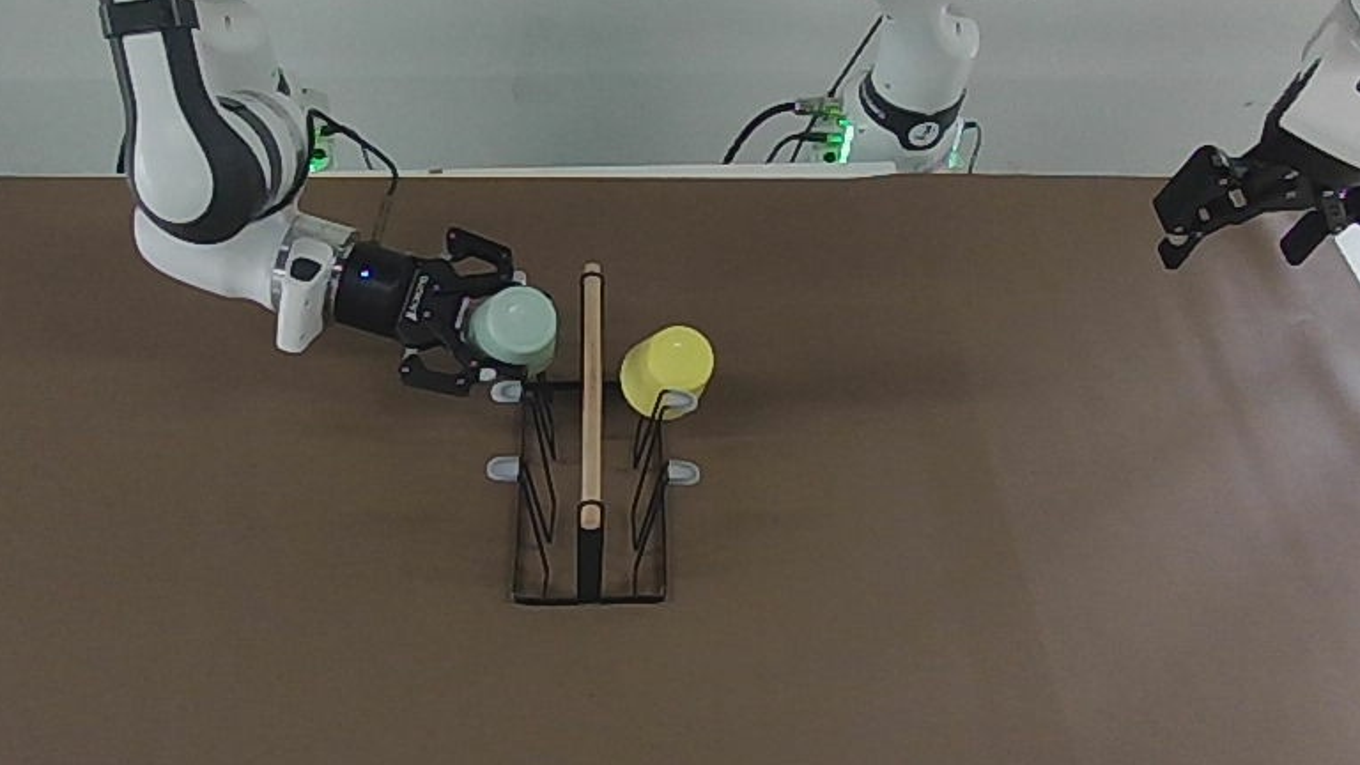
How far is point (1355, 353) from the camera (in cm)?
111.8
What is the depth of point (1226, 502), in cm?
101.1
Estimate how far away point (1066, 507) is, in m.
1.00
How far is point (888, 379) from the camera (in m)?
1.08
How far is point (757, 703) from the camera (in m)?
0.89
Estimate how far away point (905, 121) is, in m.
1.31
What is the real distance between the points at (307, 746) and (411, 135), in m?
1.37
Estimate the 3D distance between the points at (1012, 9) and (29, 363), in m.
1.61
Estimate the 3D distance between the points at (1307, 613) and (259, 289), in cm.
94.6
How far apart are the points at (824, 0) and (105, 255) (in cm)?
123.0
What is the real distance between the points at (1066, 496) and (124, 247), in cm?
98.7
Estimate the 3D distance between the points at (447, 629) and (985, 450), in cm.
53.1
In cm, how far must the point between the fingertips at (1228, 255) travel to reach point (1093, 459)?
29.9
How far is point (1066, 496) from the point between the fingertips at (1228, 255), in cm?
30.2
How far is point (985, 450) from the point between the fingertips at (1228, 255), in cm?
31.0
